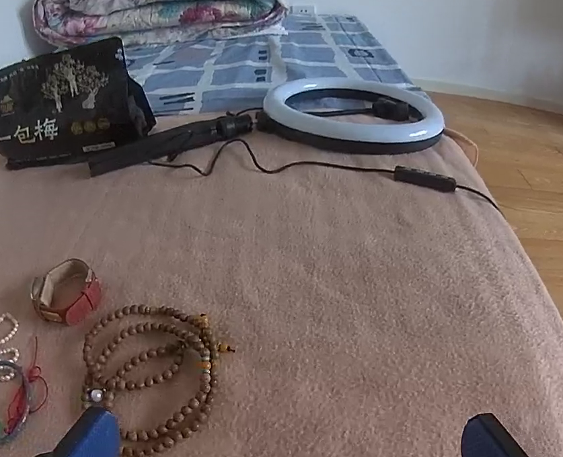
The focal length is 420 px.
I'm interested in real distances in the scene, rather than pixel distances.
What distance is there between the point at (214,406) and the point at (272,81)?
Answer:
My estimate is 26 inches.
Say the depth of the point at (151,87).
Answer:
I'd estimate 30 inches.
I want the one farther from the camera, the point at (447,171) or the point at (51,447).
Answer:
I think the point at (447,171).
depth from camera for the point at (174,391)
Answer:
I'd say 10 inches.
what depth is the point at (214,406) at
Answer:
About 9 inches from the camera.
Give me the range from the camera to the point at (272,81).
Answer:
Approximately 30 inches.
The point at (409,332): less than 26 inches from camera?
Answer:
Yep
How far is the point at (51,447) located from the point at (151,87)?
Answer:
roughly 28 inches
